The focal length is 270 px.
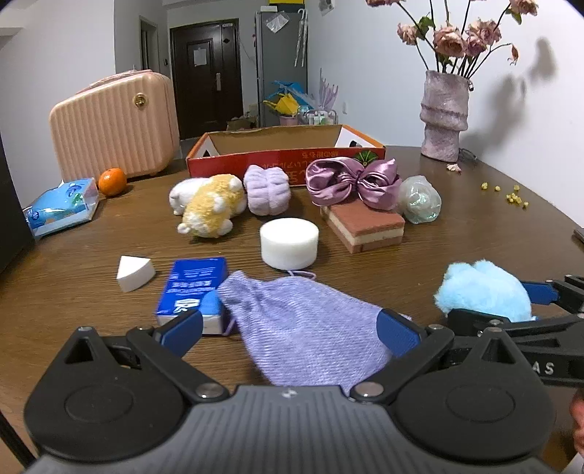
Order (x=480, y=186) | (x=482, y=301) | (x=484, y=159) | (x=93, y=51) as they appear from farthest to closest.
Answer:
(x=93, y=51), (x=484, y=159), (x=480, y=186), (x=482, y=301)

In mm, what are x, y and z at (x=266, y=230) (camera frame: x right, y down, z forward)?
(-25, -15, 283)

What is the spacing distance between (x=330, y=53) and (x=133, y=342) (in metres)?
2.507

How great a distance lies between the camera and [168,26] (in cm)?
319.7

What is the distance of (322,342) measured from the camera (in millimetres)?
162

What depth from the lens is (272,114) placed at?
9.467 ft

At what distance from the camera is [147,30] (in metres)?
2.630

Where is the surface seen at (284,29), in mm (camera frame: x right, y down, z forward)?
(-70, -2387, 2349)

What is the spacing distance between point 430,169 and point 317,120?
1.562 m

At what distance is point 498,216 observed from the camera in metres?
0.383

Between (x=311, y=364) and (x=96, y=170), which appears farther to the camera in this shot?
(x=96, y=170)

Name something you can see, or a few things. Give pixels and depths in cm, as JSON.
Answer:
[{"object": "lilac knitted pouch", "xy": [303, 328], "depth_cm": 16.9}]

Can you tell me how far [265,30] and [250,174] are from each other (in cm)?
300.7

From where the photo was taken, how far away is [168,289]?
0.220m

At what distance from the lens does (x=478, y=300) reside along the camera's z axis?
0.510 feet

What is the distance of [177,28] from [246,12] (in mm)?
1206

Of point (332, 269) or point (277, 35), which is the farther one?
point (277, 35)

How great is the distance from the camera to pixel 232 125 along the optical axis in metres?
4.001
